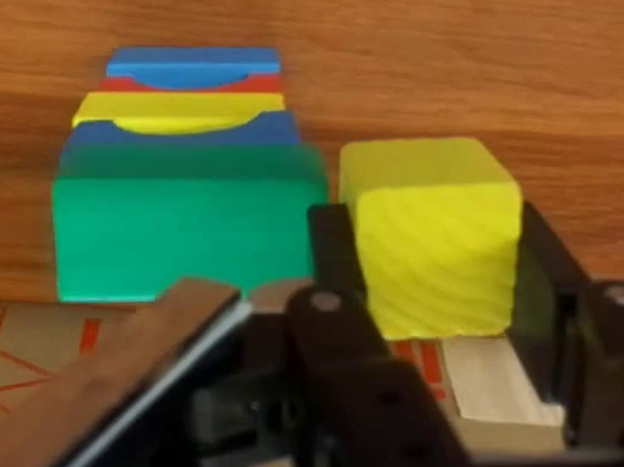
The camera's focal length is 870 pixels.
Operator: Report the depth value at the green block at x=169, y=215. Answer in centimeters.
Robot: 18.9
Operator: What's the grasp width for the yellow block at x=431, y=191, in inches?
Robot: 1.2
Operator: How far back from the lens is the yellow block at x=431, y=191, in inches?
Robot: 6.1
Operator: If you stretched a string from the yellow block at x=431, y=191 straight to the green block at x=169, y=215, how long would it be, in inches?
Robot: 2.4
